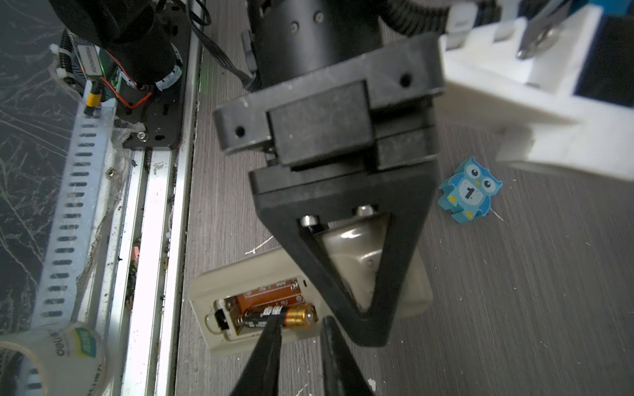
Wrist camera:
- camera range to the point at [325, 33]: 7.7 cm
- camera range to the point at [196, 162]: 26.5 cm
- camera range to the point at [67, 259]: 22.3 cm
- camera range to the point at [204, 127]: 27.7 cm
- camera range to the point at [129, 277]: 23.0 cm
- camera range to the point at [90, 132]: 25.6 cm
